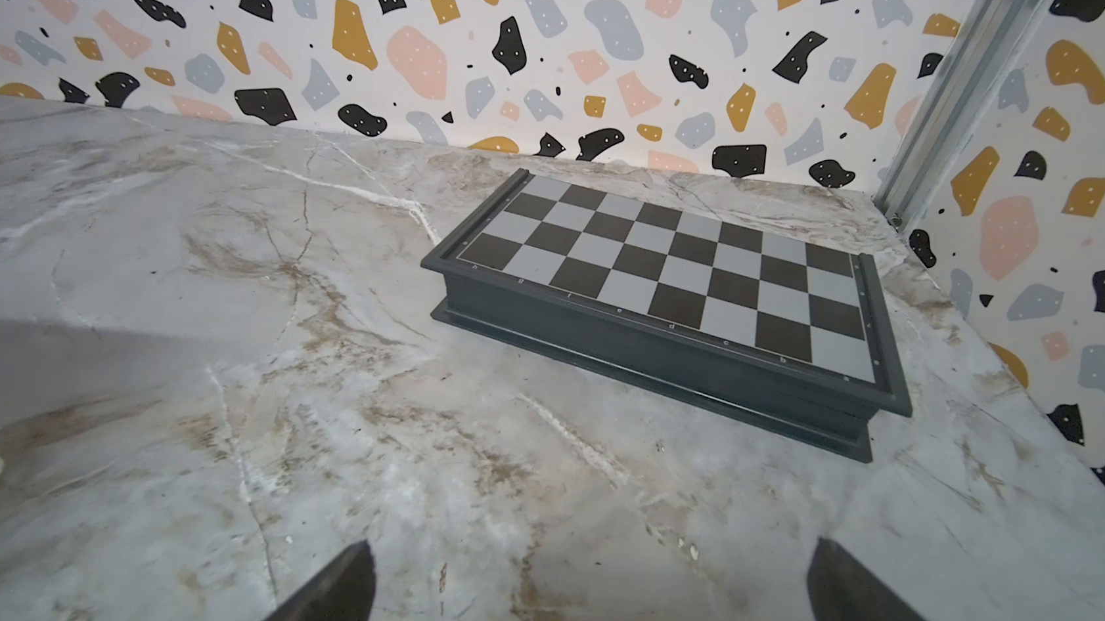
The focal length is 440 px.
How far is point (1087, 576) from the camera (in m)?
0.19
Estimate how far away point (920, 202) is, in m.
0.45
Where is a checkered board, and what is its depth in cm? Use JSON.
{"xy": [767, 291], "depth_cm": 24.8}
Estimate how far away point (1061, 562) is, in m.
0.19
